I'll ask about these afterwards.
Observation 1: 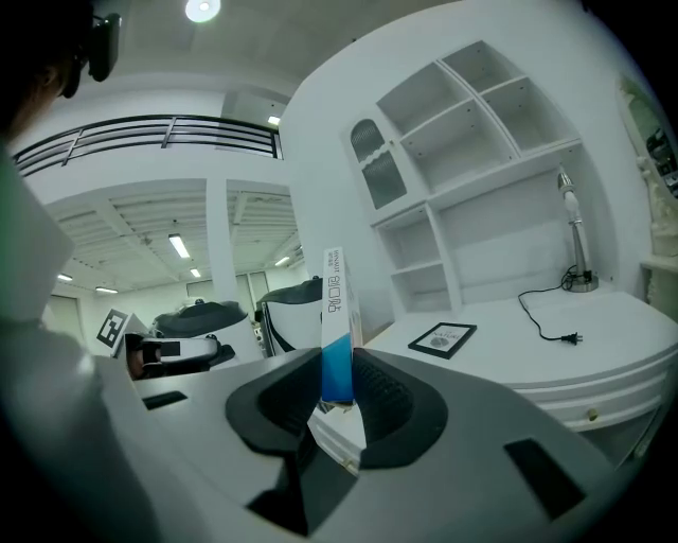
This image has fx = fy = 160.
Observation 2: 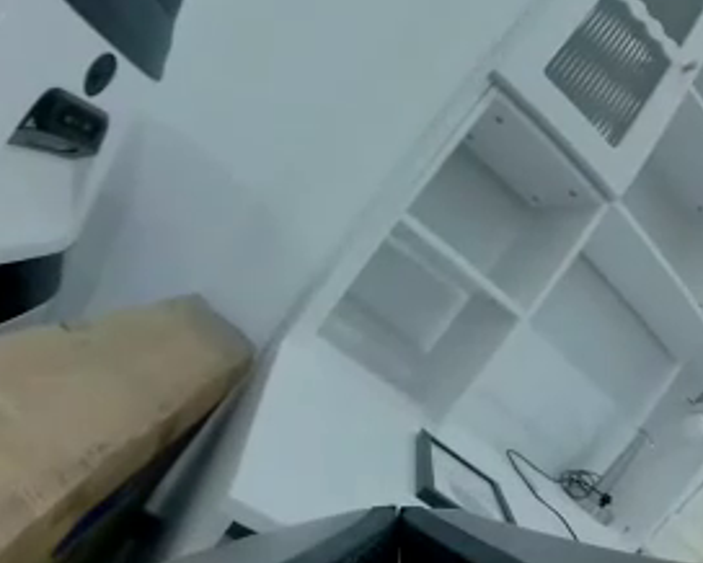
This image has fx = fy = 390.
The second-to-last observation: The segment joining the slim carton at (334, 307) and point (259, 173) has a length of 213.1 centimeters.
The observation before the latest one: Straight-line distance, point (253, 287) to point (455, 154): 528.4 centimeters.
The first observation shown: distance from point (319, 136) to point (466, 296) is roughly 176.1 centimeters
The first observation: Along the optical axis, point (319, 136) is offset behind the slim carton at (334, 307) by 115.2 centimeters.
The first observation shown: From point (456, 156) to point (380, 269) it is 78.3 centimeters.
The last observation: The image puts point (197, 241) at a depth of 75.2 centimeters.
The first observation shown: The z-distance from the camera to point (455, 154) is 58.0 centimeters.
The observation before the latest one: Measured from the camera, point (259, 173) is 161.4 centimeters away.
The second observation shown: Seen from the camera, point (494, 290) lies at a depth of 57.4 centimeters.
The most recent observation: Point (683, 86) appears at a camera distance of 53.2 centimeters.
